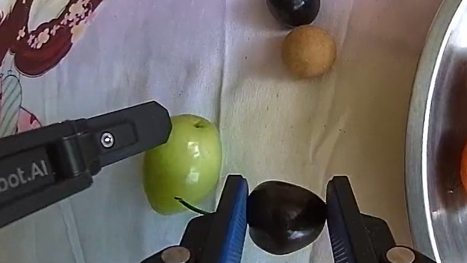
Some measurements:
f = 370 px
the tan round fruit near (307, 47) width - 1.0 inches
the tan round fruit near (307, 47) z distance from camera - 6.8 inches
